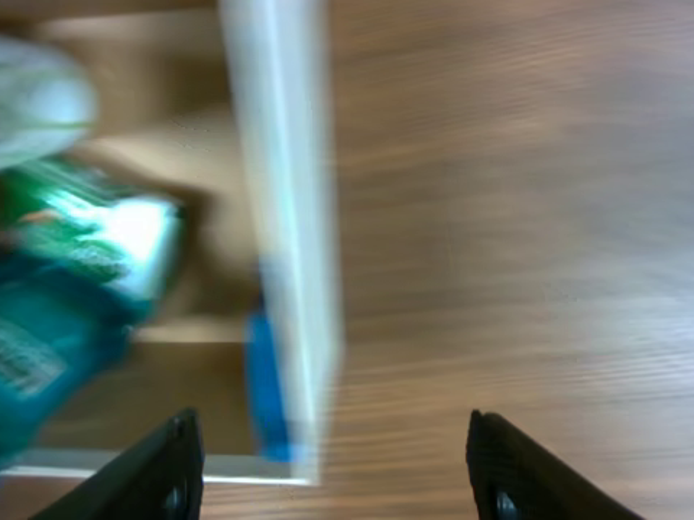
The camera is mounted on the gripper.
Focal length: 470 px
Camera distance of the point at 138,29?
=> About 8.8 inches
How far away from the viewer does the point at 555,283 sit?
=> About 10.1 inches
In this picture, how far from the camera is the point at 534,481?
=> About 2.6 inches
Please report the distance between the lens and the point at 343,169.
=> About 9.5 inches
